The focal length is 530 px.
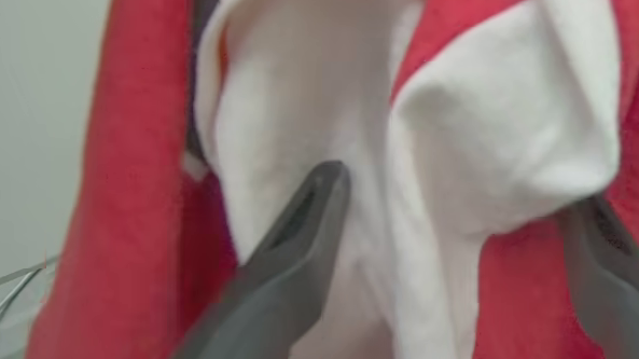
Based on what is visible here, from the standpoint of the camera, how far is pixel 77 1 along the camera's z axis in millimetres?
623

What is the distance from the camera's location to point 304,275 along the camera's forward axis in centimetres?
8.7

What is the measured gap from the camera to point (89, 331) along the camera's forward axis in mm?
100

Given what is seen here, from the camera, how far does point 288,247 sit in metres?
0.088
